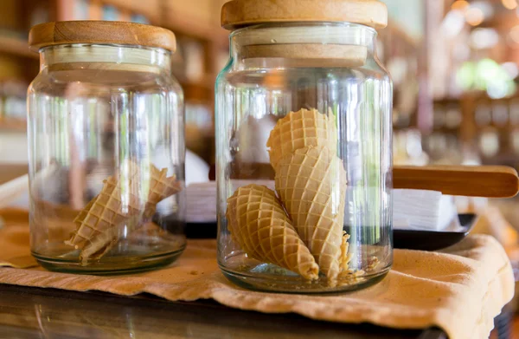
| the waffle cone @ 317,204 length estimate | 97 millimetres |
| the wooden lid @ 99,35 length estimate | 116 millimetres |
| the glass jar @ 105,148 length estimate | 211 millimetres |
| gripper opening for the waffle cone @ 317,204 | 43 millimetres |
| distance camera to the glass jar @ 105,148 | 737 millimetres |
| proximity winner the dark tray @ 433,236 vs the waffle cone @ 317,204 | the waffle cone |
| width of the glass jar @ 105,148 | 130 millimetres |
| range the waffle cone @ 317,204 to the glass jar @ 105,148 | 209 millimetres |
